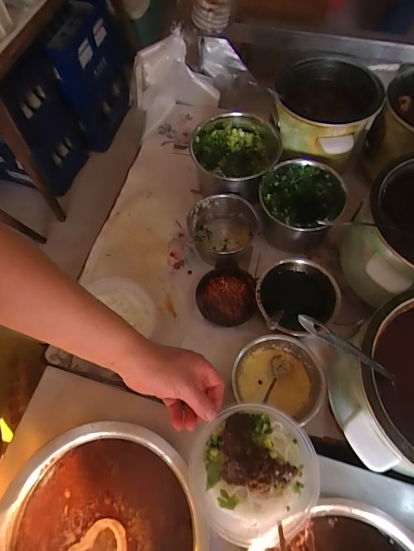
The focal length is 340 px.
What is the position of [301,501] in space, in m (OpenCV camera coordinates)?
(0.109, 0.263, 0.393)

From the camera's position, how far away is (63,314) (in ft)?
1.19

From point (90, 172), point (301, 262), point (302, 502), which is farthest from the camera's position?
point (90, 172)

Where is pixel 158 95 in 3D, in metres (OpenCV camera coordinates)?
(-0.115, -0.426, 0.801)

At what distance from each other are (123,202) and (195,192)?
0.526ft

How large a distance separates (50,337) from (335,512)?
404 millimetres

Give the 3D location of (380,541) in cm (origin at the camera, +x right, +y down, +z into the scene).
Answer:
(23.5, 35.9, 45.7)

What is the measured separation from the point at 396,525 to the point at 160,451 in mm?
307

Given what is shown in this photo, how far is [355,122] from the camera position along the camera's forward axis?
595 mm

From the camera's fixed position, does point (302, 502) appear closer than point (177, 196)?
Yes

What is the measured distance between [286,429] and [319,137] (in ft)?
1.67

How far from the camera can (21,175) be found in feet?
5.17

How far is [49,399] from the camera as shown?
1.734 feet

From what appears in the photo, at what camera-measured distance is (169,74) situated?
2.623ft

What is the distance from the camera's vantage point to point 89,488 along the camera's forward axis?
0.46 m

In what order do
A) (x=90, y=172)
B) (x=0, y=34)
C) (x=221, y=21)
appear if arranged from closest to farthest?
(x=221, y=21), (x=0, y=34), (x=90, y=172)

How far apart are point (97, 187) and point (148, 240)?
106.4 cm

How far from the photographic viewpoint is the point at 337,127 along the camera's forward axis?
0.61 meters

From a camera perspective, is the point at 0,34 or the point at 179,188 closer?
the point at 179,188

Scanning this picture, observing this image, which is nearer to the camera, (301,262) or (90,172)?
(301,262)

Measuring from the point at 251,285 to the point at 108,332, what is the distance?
30.5cm

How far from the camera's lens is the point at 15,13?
1095 mm

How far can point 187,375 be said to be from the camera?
393 mm
